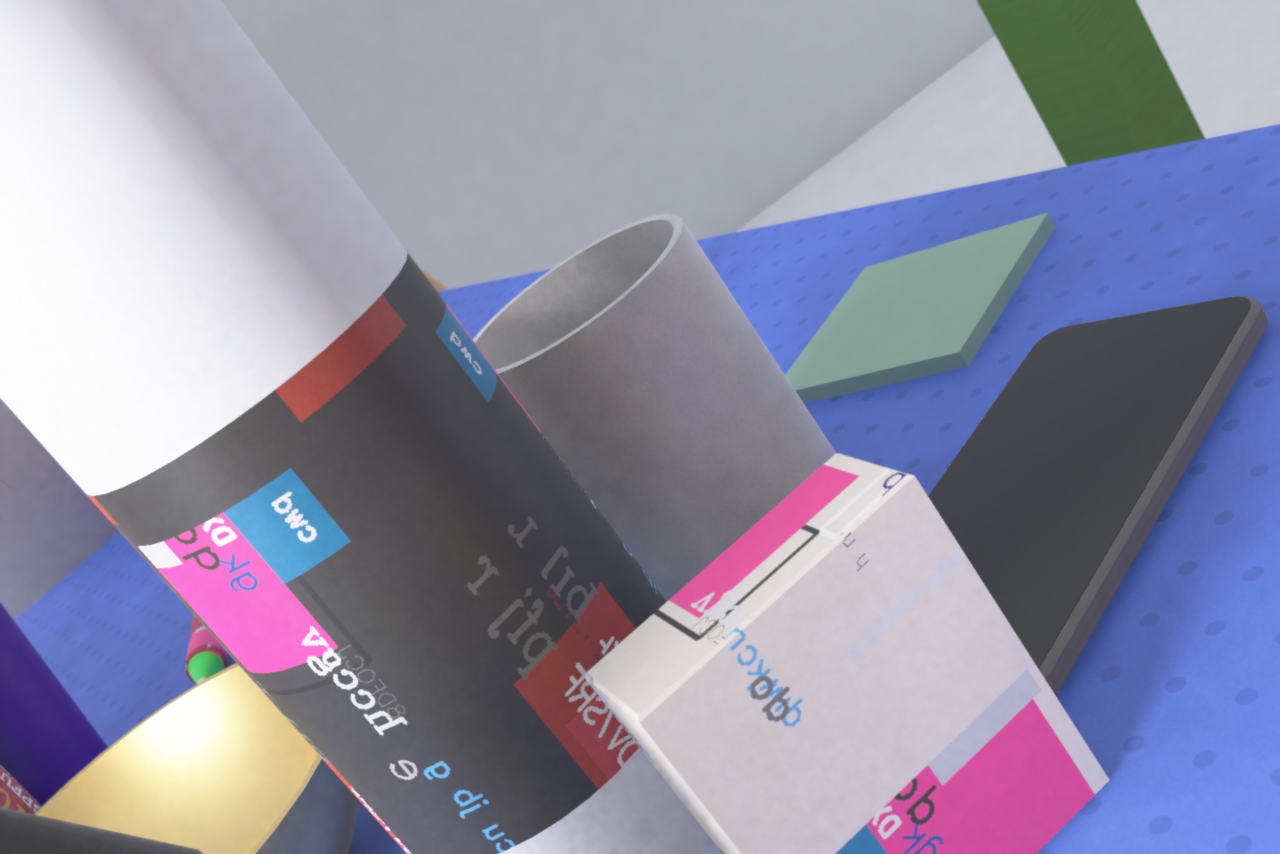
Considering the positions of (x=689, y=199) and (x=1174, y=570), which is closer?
(x=1174, y=570)

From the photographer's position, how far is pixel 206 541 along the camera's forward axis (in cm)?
30.5

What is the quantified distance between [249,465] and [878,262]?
372 millimetres

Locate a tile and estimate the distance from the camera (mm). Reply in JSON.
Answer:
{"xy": [918, 312], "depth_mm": 535}

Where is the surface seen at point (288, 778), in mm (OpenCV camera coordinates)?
(-117, 117, 499)

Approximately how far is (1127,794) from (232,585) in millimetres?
186

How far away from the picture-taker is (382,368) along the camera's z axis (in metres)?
0.31

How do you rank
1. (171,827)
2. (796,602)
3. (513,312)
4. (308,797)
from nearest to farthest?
(796,602), (308,797), (513,312), (171,827)

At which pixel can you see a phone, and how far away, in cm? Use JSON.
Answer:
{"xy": [1088, 462], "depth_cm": 38.8}

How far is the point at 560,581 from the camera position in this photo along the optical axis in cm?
32.9

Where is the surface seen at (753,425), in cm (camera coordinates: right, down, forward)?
(3.2, 0.0, 41.7)

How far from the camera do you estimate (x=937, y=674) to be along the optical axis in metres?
0.28

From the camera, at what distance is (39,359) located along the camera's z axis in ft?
0.95

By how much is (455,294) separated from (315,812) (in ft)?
2.18

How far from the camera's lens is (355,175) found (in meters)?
3.00

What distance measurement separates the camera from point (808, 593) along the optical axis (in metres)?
0.27

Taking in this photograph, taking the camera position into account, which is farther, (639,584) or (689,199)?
(689,199)

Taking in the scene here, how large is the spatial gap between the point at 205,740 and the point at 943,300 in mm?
300

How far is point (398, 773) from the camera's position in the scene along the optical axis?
329 millimetres
